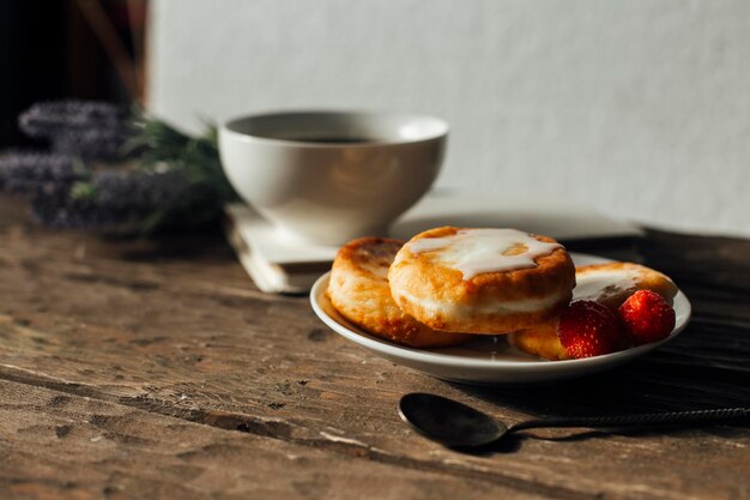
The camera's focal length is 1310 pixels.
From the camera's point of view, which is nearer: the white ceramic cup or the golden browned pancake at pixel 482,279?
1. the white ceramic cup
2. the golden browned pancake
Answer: 2
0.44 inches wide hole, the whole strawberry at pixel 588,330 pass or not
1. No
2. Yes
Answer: 1
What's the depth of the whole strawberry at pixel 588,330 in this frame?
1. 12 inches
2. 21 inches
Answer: 2
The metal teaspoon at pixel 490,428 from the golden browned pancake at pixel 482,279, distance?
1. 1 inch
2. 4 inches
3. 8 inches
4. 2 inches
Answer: 4
